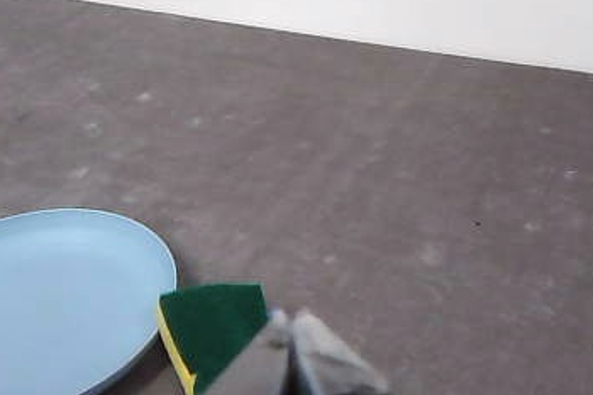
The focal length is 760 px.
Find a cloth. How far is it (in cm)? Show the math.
Pixel: (209, 331)
Edges: (169, 353), (266, 313)
Size in pixels = √((266 − 169)² + (353 − 313)²) = 105 px
Physical size ≈ 6.3 cm
Distance from the camera = focal length × physical size / size in pixels = 760 × 6.3 / 105 = 45.6 cm
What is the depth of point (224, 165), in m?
0.67
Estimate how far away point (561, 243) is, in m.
0.56
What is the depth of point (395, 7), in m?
0.83
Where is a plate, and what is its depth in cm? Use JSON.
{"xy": [17, 312], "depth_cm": 52.1}
